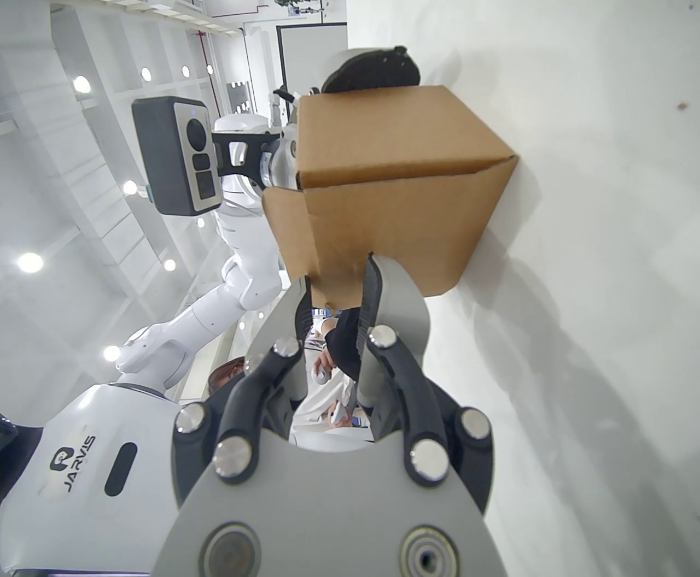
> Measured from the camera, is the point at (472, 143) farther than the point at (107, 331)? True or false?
false
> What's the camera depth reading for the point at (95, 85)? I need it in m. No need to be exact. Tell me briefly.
Close to 3.47 m.
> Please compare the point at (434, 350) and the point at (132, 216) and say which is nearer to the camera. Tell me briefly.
The point at (434, 350).
